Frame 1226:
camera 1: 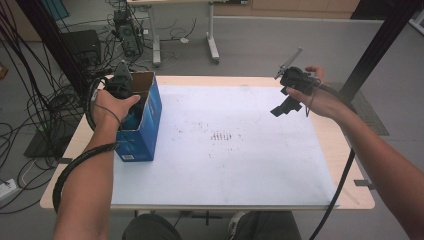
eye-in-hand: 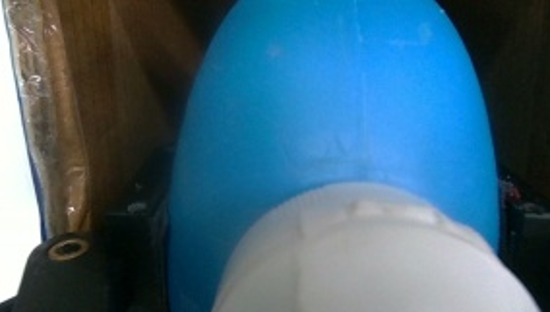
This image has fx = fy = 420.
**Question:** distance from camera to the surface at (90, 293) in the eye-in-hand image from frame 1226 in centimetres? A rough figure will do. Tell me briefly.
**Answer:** 6 cm.

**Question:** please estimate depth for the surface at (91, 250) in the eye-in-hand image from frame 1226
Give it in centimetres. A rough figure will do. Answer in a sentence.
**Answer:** That's 7 cm.

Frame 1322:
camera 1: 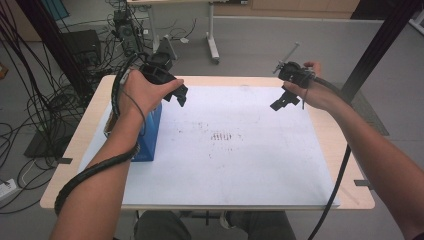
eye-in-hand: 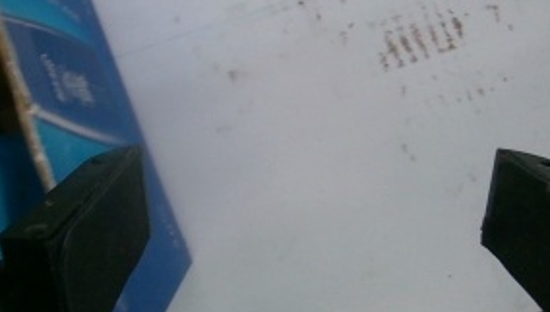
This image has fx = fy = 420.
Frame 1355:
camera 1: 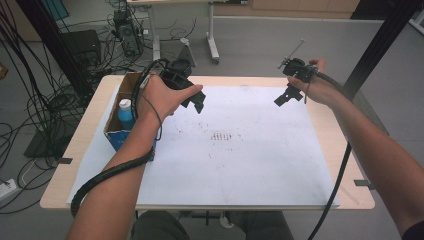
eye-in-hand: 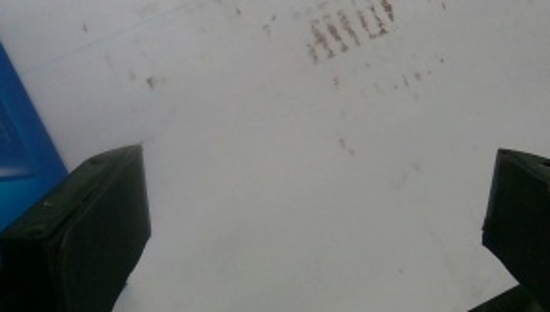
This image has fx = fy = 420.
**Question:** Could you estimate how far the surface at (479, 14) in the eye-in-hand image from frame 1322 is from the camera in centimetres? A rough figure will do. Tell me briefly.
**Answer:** 33 cm, roughly.

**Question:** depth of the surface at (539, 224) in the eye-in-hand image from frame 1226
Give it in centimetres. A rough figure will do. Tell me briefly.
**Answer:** Around 7 cm.

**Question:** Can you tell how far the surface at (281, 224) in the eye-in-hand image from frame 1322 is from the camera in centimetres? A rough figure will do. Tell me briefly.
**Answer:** Approximately 32 cm.

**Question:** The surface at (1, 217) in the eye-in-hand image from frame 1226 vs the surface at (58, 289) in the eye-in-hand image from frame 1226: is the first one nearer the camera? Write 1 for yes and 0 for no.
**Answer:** 0

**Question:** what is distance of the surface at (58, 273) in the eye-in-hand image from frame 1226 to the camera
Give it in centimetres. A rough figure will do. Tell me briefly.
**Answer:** Maybe 7 cm.

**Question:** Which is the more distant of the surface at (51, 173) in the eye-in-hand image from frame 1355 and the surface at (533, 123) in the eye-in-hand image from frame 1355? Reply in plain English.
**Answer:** The surface at (533, 123) in the eye-in-hand image from frame 1355, I'd say.

